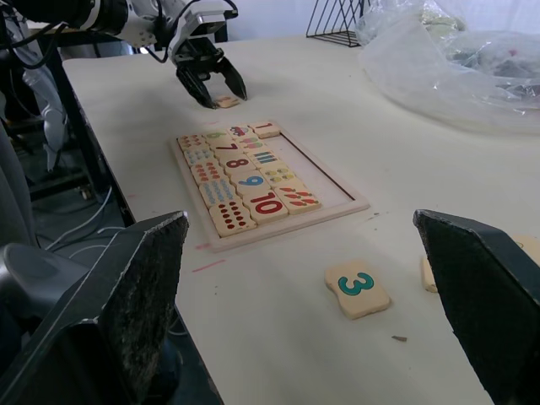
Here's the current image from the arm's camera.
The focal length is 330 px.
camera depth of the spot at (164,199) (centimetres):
28.2
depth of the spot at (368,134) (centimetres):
38.0
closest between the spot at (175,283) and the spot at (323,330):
spot at (175,283)
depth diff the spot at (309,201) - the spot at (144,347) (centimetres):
19.8
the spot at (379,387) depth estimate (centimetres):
15.2
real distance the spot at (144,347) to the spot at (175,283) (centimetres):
2.3
